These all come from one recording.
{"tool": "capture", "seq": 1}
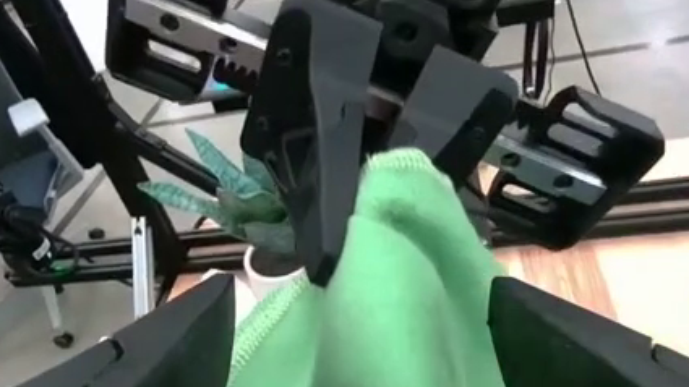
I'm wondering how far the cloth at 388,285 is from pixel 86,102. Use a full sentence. A string stretched from pixel 86,102 to the cloth at 388,285 would measure 22.4 inches.
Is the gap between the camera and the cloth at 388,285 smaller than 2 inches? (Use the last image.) No.
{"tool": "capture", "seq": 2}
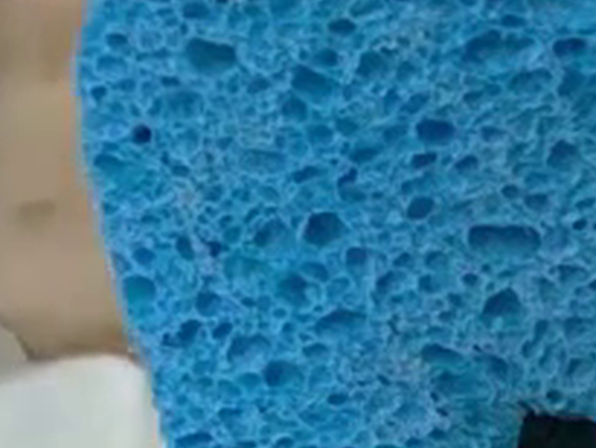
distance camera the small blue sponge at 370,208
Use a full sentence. From the lens, the small blue sponge at 370,208 is about 4.6 inches away.
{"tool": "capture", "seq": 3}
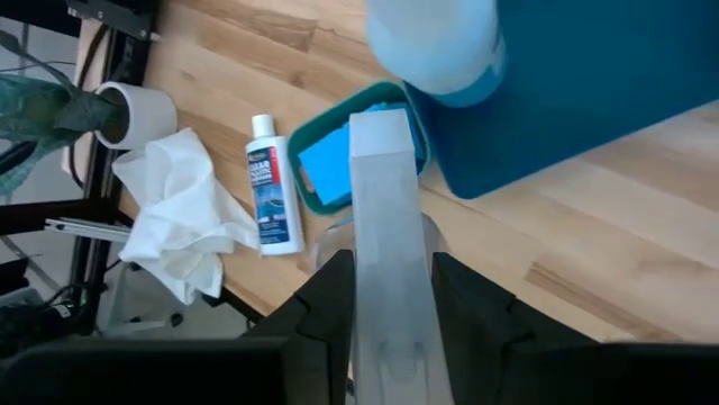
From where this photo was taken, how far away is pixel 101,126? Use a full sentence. In camera coordinates, pixel 101,126 has a depth of 19.5 inches.
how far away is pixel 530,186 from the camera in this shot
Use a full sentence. The estimated depth of pixel 530,186 from the camera is 14.5 inches.
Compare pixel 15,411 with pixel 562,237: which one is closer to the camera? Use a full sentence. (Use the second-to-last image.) In the depth comparison of pixel 15,411 and pixel 562,237, the closer one is pixel 562,237.
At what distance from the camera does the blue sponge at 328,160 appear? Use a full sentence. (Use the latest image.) Along the camera's viewing axis, the blue sponge at 328,160 is 15.1 inches out.
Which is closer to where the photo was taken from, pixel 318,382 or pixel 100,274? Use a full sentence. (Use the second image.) Looking at pixel 318,382 and pixel 100,274, the camera sits closer to pixel 318,382.
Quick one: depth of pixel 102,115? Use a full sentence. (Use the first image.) Pixel 102,115 has a depth from the camera of 23.1 inches.
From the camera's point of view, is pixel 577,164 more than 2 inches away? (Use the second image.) Yes.
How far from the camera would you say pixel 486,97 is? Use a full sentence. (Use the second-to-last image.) Along the camera's viewing axis, pixel 486,97 is 4.4 inches out.
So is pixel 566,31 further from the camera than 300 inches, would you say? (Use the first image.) No.
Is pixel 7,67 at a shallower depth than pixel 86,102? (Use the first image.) No.
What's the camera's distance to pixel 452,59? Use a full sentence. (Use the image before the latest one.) The camera is separated from pixel 452,59 by 4.4 inches.
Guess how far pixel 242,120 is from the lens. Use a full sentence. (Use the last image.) The image puts pixel 242,120 at a depth of 20.2 inches.
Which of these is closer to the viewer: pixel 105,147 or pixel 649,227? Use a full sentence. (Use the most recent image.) Between pixel 105,147 and pixel 649,227, the one closer to the camera is pixel 649,227.
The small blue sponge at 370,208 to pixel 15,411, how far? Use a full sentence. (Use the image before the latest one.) A straight line from the small blue sponge at 370,208 to pixel 15,411 would be 8.4 inches long.
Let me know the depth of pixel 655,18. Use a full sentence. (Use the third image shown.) The camera's distance to pixel 655,18 comes out to 12.2 inches.
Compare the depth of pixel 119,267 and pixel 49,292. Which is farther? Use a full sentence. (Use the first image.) Between pixel 49,292 and pixel 119,267, the one that lies farther from the camera is pixel 49,292.
